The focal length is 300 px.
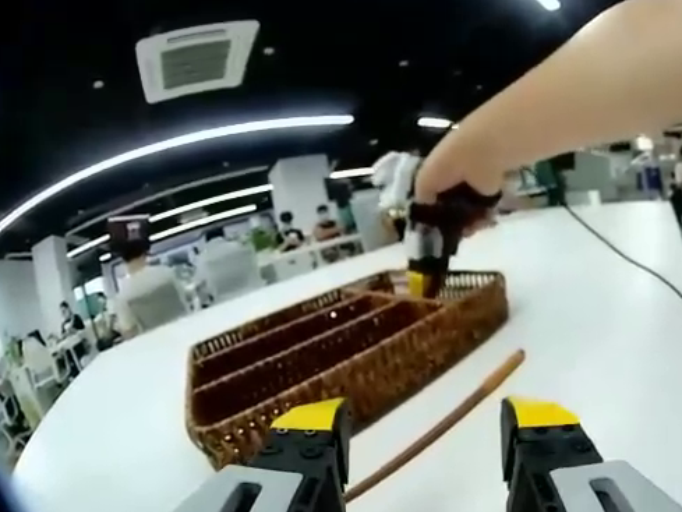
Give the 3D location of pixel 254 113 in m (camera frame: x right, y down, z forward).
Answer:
(-1.050, -1.583, 2.984)

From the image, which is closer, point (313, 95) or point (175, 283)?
point (175, 283)

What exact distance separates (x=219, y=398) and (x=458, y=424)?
198 mm

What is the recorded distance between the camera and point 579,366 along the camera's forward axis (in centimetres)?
16.1

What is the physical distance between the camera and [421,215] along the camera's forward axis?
31.6 cm

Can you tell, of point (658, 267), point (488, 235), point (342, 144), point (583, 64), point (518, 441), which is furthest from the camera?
point (342, 144)

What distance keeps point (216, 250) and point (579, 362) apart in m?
2.308

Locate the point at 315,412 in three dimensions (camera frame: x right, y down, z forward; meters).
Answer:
(-0.012, 0.057, 0.100)

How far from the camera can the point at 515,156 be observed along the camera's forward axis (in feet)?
0.777

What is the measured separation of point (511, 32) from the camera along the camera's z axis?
1.989m

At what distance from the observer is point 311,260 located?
2831mm

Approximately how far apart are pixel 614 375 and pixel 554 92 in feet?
0.745

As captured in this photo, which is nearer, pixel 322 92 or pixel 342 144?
pixel 322 92

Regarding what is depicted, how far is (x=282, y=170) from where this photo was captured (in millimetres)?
4268

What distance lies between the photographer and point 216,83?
6.573ft

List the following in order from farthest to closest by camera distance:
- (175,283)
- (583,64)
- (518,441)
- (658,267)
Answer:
(175,283) > (658,267) > (583,64) > (518,441)

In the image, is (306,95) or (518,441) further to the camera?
(306,95)

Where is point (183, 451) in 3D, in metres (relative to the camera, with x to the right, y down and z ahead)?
(-0.158, 0.168, 0.200)

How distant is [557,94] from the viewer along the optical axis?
0.161 m

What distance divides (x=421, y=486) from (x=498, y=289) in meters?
0.227

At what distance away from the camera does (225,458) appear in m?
0.150

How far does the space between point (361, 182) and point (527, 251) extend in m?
4.011

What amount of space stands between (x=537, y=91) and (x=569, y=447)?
25.1cm
